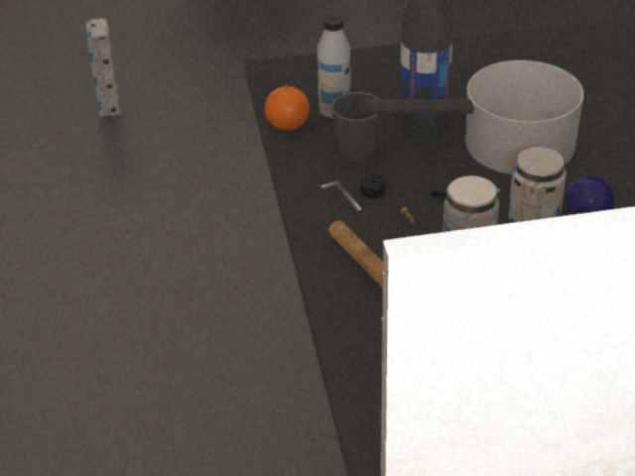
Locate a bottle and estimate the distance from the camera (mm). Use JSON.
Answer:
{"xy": [332, 63], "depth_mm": 1895}

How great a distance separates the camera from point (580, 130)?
6.276 feet

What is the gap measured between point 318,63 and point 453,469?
37.94 inches

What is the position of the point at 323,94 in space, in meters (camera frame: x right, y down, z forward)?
(0.010, -0.224, 1.938)

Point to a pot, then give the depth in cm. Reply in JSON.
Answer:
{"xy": [507, 99], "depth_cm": 193.4}

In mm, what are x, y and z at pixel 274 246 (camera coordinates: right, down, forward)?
(-95, 19, 2726)

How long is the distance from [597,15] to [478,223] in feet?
6.784

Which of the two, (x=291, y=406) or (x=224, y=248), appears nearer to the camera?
(x=291, y=406)

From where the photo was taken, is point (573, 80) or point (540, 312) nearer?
point (540, 312)

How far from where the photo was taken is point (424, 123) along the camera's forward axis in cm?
189.1

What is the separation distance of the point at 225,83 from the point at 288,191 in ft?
4.896

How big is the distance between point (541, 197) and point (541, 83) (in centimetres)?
29.7

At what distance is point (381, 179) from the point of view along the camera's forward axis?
1796mm

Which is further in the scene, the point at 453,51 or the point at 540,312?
the point at 453,51

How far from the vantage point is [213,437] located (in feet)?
7.542

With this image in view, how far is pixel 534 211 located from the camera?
1.694m

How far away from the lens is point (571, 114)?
1784mm

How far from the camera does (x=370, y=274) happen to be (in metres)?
1.645

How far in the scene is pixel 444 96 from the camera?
73.83 inches
